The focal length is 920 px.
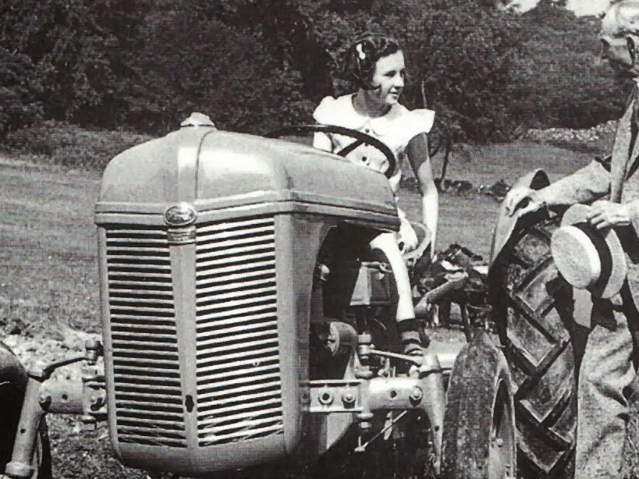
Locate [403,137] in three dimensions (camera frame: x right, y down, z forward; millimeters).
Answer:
(383, -463, 4189)

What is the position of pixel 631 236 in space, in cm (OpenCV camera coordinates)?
(110, -1, 319)

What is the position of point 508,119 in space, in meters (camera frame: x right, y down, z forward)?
(3.10, -1.97, 15.06)

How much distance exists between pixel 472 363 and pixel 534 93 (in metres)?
13.7

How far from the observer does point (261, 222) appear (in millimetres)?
2555

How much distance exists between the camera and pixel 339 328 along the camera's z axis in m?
2.98

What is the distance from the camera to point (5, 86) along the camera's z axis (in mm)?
5547

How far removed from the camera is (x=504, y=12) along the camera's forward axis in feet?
57.2

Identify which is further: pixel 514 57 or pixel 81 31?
pixel 514 57

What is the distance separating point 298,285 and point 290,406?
0.34 meters

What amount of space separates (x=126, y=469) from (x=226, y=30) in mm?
5033

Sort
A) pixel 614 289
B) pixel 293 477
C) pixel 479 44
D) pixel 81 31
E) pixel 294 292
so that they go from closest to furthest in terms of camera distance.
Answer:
pixel 294 292
pixel 614 289
pixel 293 477
pixel 81 31
pixel 479 44

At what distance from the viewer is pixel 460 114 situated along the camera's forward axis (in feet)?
49.6

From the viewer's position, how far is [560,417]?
11.2 feet

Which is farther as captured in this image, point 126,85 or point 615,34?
point 126,85

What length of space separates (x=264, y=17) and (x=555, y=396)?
6002mm

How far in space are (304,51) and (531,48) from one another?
953 centimetres

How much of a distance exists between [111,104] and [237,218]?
402 cm

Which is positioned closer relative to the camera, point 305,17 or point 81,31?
point 81,31

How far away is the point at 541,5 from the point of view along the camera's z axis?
20661 millimetres

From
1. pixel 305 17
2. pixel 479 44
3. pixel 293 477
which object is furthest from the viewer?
pixel 479 44

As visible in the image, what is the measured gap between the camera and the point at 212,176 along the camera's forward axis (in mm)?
2549

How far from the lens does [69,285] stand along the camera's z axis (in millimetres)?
6098
